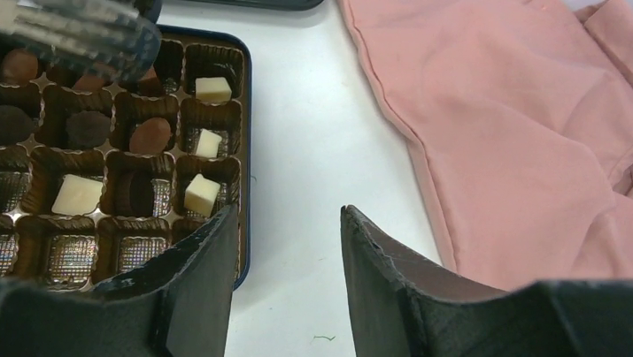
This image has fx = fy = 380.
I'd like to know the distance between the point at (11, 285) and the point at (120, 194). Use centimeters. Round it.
24 cm
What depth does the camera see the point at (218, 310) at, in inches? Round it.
4 in
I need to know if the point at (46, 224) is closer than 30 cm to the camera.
yes
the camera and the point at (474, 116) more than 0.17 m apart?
yes
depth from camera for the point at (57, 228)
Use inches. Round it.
9 in
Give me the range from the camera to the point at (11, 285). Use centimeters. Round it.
3 cm
